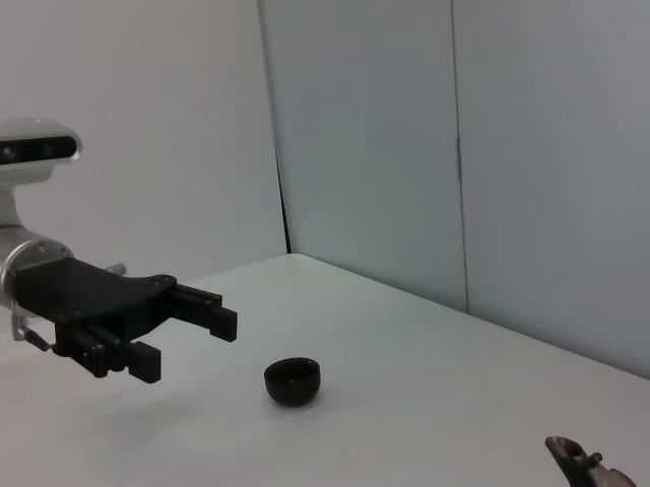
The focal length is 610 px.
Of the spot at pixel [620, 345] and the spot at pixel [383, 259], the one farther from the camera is the spot at pixel [383, 259].
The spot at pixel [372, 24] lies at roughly 73.0 cm from the camera.
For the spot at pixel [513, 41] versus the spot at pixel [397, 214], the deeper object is the spot at pixel [397, 214].
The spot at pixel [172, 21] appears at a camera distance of 85.9 cm.
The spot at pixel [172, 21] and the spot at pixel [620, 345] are 69.3 cm apart.
